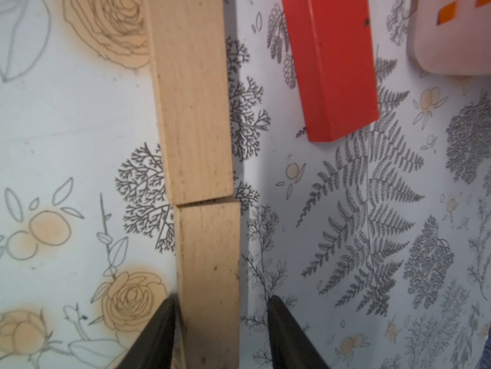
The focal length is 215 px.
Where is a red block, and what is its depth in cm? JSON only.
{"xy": [331, 65], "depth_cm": 9.0}
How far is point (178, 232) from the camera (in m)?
0.08
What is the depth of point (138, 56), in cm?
8.0
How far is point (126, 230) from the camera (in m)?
0.09
